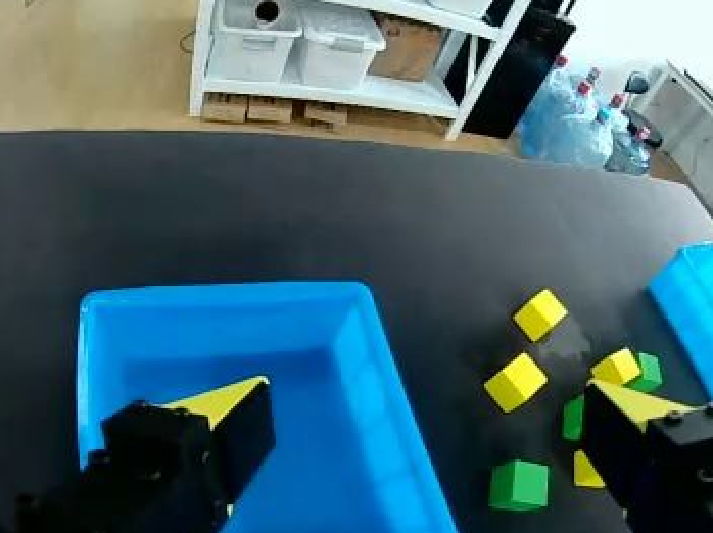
How far back from the lens is the point at (186,139) in m? Answer: The point at (186,139) sits about 0.383 metres away.
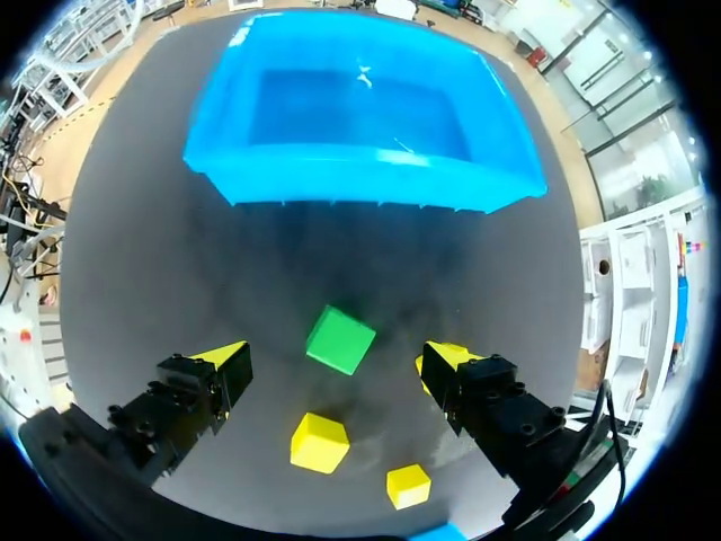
How far back from the lens is the point at (309,202) in m? Answer: The point at (309,202) sits about 0.162 metres away.
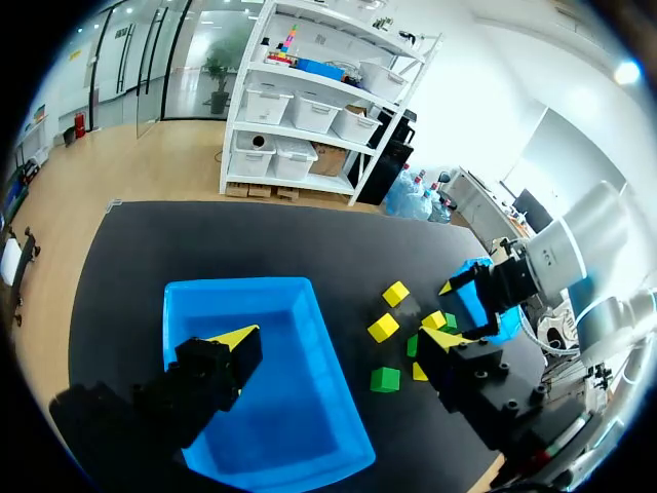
How far back from the lens is the point at (400,147) in m? Answer: The point at (400,147) sits about 1.645 metres away.
